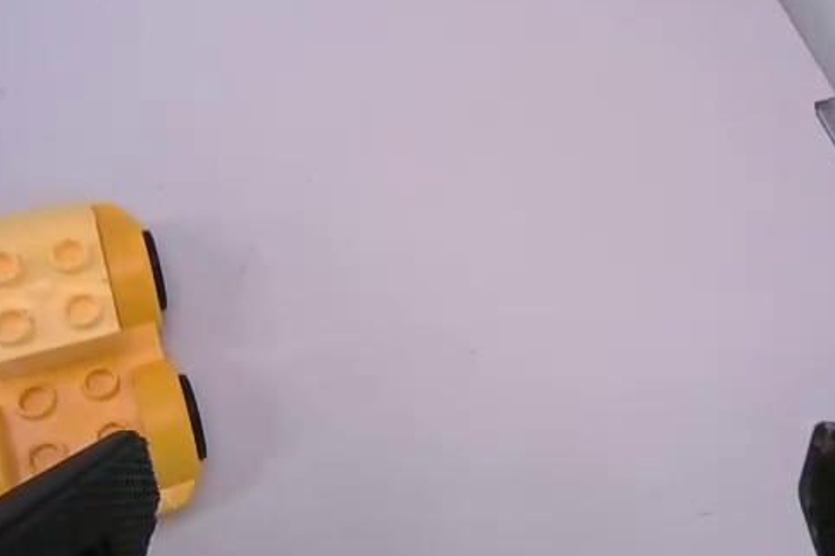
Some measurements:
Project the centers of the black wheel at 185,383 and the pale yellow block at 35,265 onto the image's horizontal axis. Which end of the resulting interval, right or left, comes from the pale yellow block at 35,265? Left
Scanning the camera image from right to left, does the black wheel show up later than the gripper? Yes
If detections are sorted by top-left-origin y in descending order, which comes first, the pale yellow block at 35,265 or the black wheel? The black wheel
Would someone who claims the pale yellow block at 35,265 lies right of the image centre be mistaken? Yes
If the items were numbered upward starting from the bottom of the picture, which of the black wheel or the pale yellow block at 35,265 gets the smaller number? The black wheel
